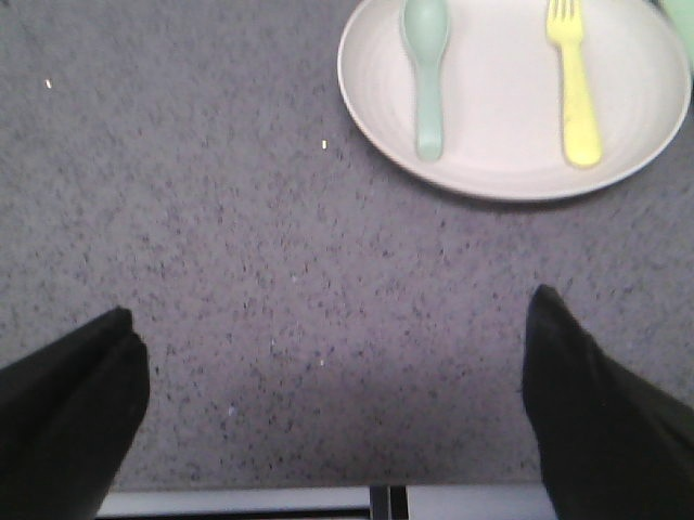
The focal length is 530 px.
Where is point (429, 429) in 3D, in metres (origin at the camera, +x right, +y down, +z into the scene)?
(0.042, 0.099, 0.272)

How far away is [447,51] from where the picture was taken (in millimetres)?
393

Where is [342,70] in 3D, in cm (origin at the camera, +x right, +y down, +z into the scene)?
(-0.4, -10.9, 35.3)

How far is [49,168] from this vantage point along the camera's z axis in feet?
1.201

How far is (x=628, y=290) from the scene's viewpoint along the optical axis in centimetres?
30.1

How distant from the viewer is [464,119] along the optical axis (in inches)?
14.35

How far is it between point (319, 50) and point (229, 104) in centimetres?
8.2

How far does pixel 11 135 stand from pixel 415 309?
12.23 inches

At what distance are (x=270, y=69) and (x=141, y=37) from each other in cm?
11.3

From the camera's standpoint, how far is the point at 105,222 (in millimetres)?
343

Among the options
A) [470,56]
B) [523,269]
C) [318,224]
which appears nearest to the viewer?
[523,269]

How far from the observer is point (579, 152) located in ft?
1.100

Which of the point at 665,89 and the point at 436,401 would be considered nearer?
the point at 436,401

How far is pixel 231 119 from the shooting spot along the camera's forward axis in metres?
0.376

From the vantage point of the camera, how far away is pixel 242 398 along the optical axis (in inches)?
11.28

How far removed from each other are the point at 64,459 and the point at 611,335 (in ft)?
0.930

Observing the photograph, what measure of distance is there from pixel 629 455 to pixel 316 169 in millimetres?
297

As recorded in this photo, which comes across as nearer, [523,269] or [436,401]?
[436,401]

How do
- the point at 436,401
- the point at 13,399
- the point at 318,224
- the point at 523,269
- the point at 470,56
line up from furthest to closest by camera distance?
the point at 470,56 → the point at 318,224 → the point at 523,269 → the point at 436,401 → the point at 13,399

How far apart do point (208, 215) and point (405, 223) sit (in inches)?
4.94

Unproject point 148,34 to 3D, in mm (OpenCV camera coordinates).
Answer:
(-158, -159, 423)

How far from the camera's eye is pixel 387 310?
0.304m

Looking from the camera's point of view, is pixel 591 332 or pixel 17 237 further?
pixel 17 237
